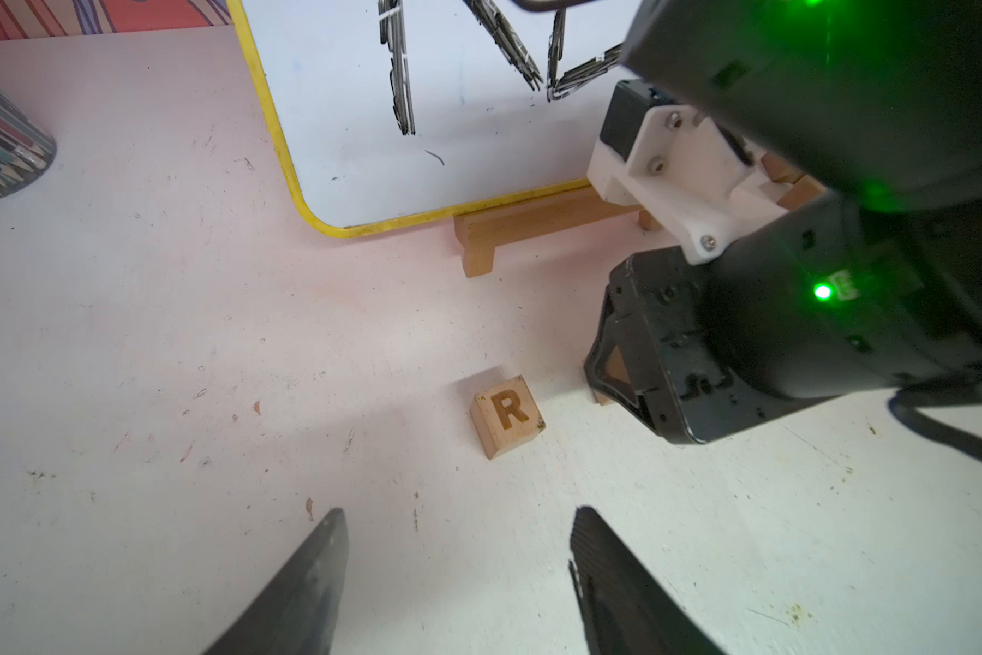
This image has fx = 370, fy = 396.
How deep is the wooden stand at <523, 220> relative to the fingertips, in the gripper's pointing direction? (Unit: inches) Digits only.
6.2
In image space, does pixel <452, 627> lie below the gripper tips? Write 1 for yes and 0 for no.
1
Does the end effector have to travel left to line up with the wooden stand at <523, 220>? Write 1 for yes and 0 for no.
0
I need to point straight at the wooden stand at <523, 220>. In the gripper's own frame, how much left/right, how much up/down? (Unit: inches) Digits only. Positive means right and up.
[1.5, 1.6]
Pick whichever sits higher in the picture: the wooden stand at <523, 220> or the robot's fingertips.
the wooden stand at <523, 220>
